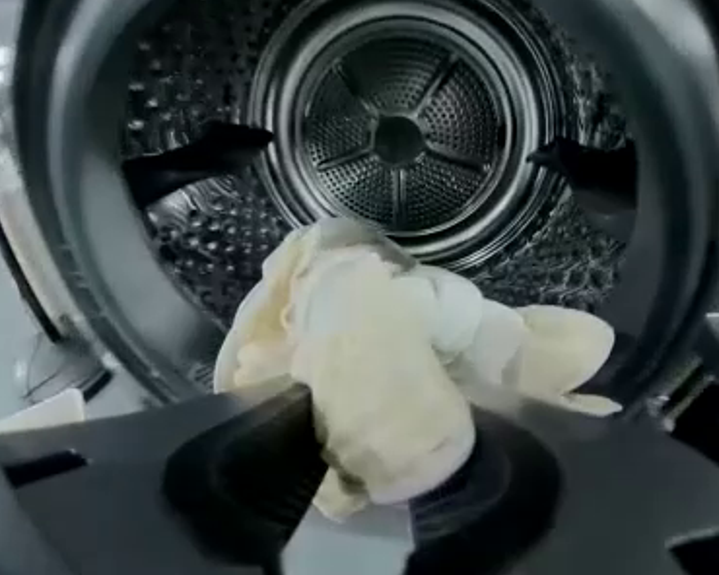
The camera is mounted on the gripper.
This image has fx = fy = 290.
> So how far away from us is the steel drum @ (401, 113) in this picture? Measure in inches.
18.8 inches.
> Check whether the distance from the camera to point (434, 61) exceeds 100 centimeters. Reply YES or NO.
NO.
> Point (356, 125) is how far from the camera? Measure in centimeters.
50.6 centimeters.
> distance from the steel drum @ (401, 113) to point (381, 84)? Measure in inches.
2.6 inches.
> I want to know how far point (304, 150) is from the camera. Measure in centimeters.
54.3 centimeters.
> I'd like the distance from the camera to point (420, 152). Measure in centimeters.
51.1 centimeters.
